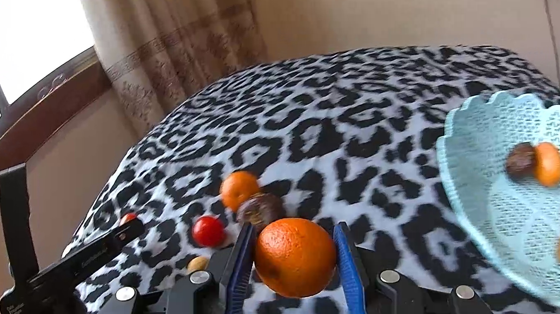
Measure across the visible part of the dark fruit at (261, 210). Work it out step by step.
Actual span ≈ 3.9 cm
Opposite edges: (241, 223), (280, 199)
Span in the image = sqrt((280 - 241)^2 + (223 - 199)^2) = 46 px
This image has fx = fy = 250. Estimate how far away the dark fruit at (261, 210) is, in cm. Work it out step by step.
Distance from the camera = focal length * actual span / span in the image = 250 * 3.9 / 46 = 21.2 cm
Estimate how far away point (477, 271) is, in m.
0.135
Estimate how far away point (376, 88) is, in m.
0.343
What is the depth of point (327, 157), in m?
0.268
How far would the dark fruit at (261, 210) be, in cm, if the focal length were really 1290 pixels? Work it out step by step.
Distance from the camera = focal length * actual span / span in the image = 1290 * 3.9 / 46 = 109.4 cm
